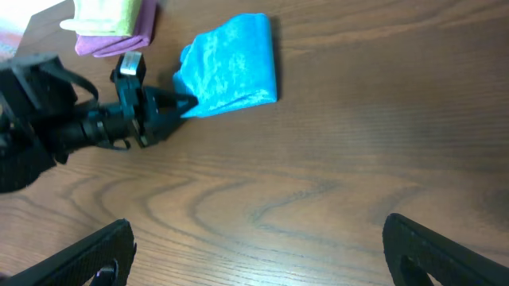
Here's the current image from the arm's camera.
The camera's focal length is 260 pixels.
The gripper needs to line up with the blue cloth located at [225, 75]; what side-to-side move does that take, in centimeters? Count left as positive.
4.0

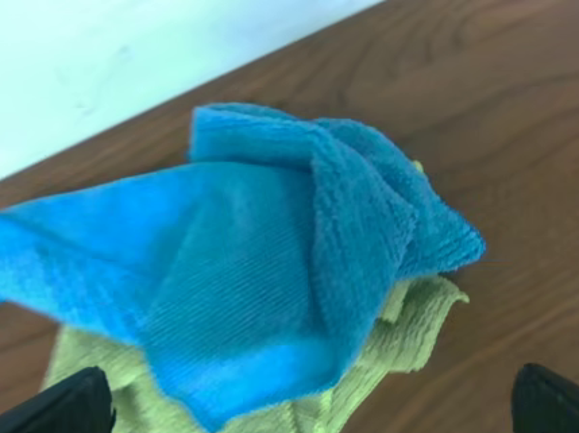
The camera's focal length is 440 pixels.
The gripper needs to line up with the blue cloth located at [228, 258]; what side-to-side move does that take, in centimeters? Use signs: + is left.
3.1

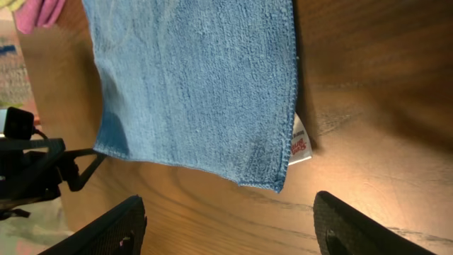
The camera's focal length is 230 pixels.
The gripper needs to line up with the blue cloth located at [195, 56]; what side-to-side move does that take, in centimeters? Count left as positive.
2.5

